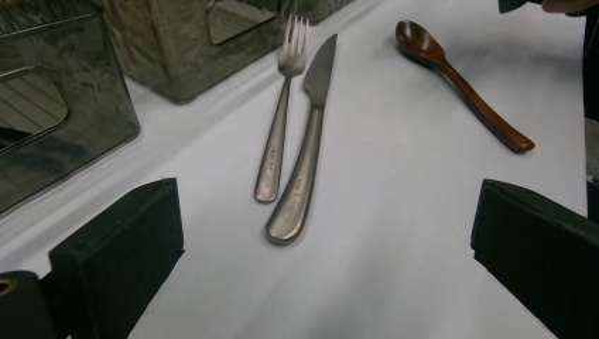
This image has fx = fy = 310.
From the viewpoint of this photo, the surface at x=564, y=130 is 24.3 cm away.
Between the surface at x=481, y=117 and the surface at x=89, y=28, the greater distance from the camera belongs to the surface at x=481, y=117.
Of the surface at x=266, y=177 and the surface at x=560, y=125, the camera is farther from the surface at x=560, y=125.
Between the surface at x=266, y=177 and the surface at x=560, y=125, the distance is 24.5 cm.
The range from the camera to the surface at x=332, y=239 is 16.2 cm.
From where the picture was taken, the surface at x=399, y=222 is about 17.2 cm away.
